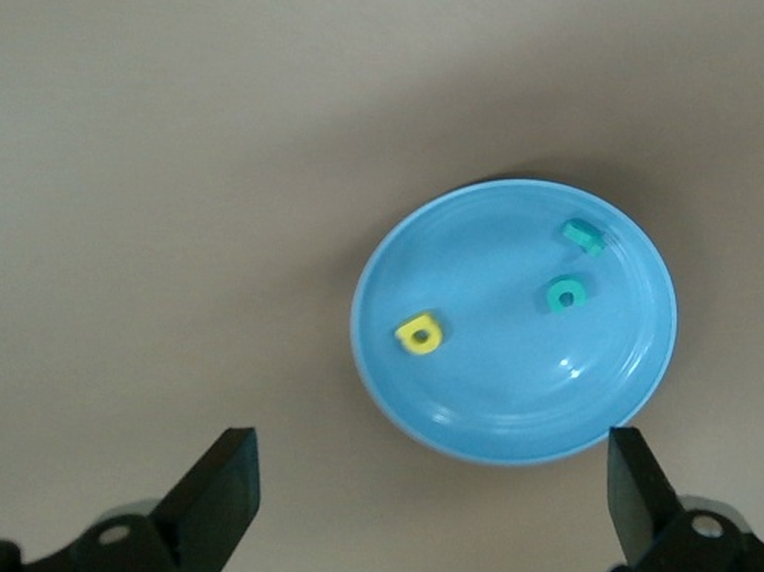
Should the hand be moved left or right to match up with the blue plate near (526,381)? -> Right.
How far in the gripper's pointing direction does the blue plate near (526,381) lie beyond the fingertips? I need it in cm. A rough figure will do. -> 23 centimetres.
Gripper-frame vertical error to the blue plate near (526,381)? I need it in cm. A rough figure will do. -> Down: 7 centimetres.
